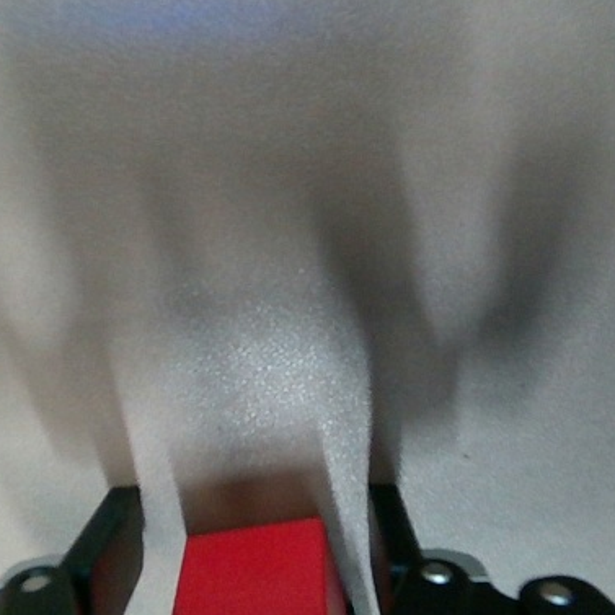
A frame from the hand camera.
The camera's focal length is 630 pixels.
### Where does the red cube lie vertically with respect to the gripper's line of approach, according to the wrist camera?
6 mm down

### How far into the scene is the red cube, counting from the camera?
approx. 136 mm

